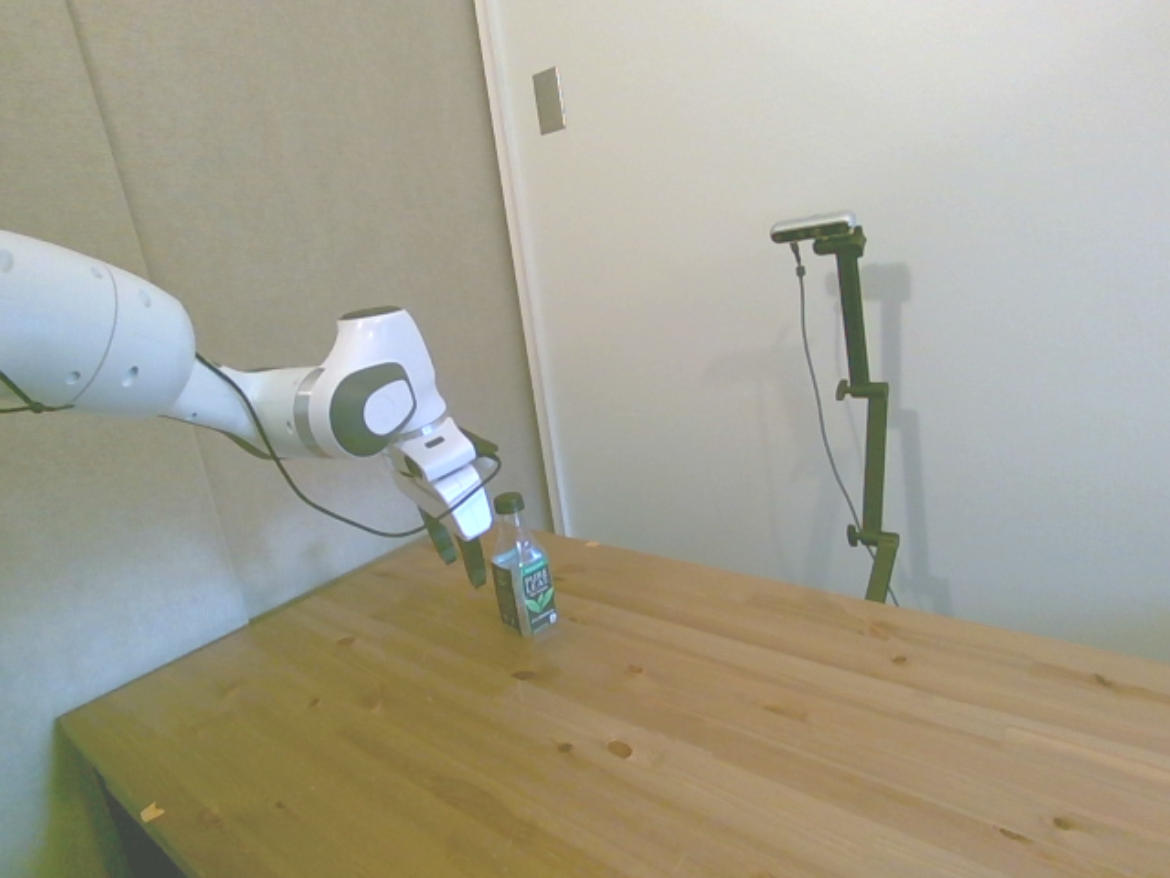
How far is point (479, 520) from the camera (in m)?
0.789
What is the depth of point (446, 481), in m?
0.772
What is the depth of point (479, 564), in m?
0.858
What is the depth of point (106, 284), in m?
0.489
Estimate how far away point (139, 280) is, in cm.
51.9
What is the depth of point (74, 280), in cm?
46.8
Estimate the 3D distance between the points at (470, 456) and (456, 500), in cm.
5.0
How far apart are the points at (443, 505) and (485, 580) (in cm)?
12.3
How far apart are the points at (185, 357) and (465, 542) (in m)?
0.379
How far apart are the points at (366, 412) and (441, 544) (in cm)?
28.7
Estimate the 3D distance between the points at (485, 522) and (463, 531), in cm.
2.6
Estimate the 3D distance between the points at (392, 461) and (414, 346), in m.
0.136
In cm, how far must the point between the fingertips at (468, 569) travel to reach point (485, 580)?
4.8
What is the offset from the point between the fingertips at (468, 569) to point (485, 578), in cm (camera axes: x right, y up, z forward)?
2.7, -0.4, -4.1
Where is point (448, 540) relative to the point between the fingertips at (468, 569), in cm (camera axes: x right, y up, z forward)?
-2.9, 3.4, 2.0
